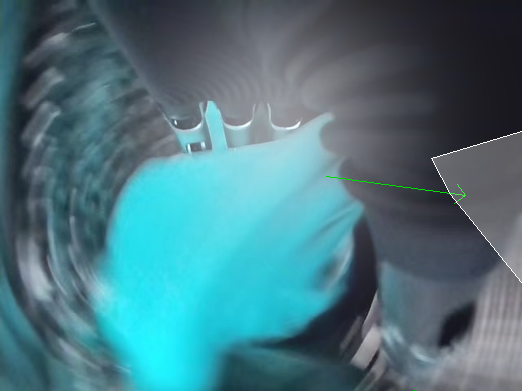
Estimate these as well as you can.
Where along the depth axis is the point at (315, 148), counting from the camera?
8.3 cm

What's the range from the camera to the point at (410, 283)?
7.0 cm

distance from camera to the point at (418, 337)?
8.3 cm

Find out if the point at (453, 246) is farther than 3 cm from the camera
yes

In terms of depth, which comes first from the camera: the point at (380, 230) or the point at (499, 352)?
the point at (380, 230)

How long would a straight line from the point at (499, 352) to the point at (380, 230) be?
9.0 cm

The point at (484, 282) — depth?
6.9 cm

